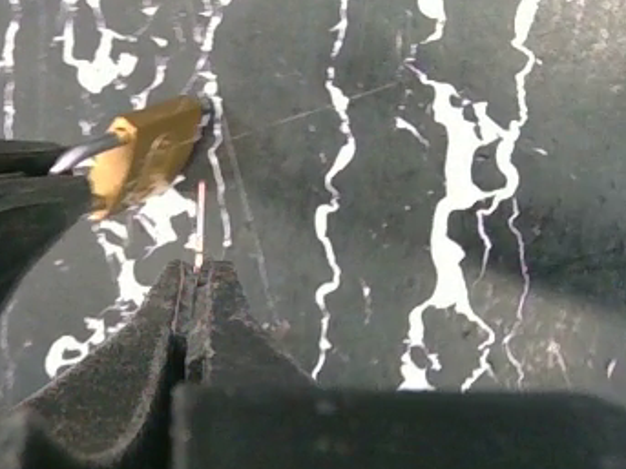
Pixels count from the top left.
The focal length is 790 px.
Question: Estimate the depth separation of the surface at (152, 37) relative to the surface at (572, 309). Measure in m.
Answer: 0.038 m.

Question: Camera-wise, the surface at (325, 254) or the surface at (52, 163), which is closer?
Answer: The surface at (52, 163).

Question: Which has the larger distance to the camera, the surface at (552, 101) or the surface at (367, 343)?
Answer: The surface at (367, 343).

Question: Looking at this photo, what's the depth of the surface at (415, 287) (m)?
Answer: 0.232 m.

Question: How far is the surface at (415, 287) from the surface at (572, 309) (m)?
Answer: 0.042 m.

